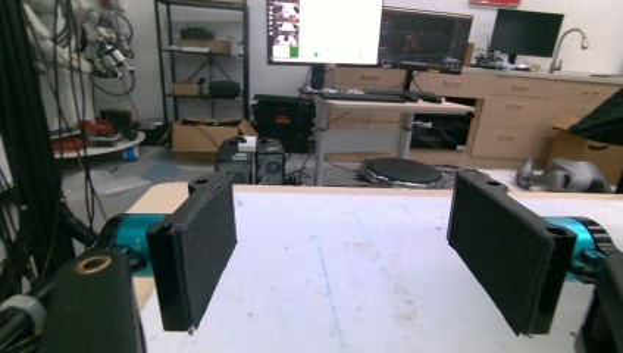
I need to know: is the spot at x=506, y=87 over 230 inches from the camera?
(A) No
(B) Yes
A
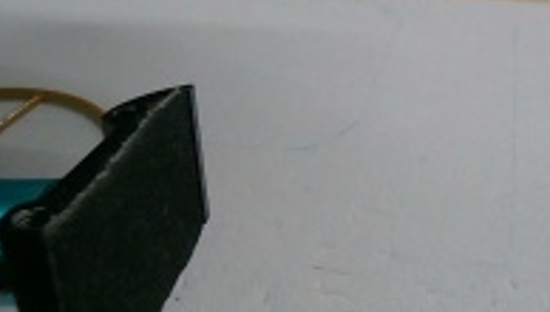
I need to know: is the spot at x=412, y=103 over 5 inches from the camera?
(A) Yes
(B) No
A
